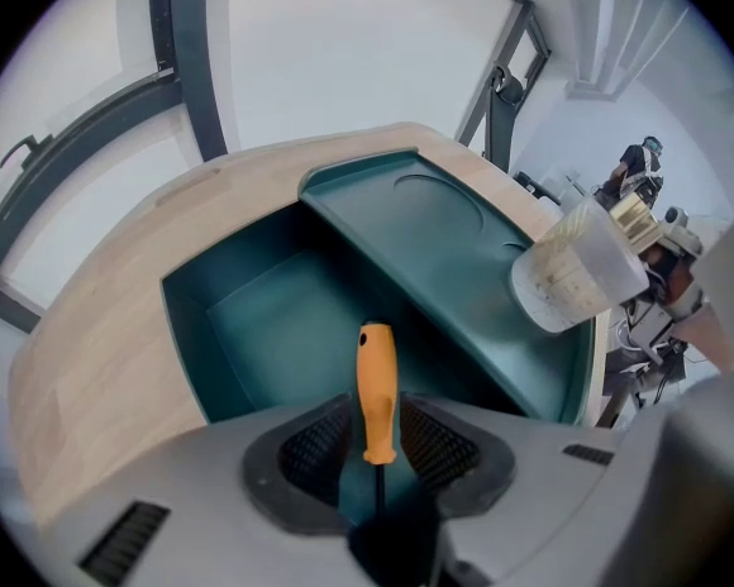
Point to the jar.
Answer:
[577, 277]

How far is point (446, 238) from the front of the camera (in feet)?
0.388

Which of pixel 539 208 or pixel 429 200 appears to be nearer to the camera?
pixel 429 200

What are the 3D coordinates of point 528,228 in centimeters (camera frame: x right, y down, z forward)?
(31.4, -13.3, 29.9)

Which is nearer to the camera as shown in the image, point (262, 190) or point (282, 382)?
point (282, 382)

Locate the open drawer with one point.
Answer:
(265, 314)

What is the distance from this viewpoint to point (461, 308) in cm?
9.5

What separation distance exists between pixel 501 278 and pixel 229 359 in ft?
0.647

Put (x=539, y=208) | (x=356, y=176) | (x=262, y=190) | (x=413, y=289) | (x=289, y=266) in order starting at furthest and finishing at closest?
(x=539, y=208) → (x=262, y=190) → (x=289, y=266) → (x=356, y=176) → (x=413, y=289)

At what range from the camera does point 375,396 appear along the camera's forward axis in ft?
0.308

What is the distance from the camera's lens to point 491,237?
0.126 m

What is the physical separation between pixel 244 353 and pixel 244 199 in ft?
0.650

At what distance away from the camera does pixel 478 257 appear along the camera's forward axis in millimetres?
114

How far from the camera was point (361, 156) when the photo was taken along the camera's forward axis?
0.136 meters

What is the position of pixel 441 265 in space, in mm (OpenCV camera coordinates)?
(43, -17, 107)

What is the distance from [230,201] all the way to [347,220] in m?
0.201

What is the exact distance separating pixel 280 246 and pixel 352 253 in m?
0.071

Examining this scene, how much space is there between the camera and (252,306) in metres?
0.141

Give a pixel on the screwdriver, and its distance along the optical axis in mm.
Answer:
[375, 391], 94 mm

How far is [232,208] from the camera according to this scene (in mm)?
201
